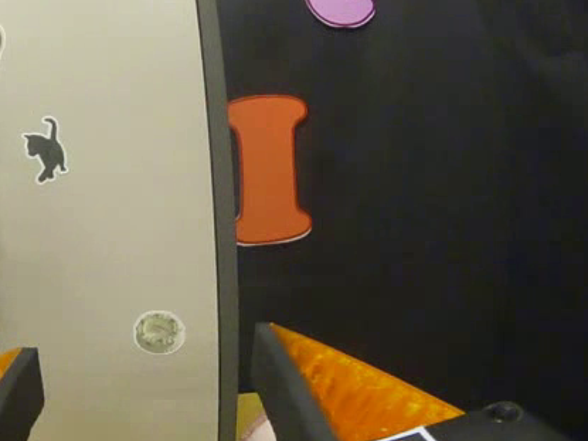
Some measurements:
whether pixel <319, 217> is farther from the viewer than pixel <148, 94>
(Y/N) -> Y
Camera-to-pixel <95, 67> range? -> 31.4cm
Which is closer: pixel <328, 250>, pixel <179, 263>? -> pixel <179, 263>
Work out whether pixel <155, 227> or pixel <299, 125> is the more distant one. -> pixel <299, 125>
how far pixel <319, 217> from pixel <95, 67> -> 58.0cm
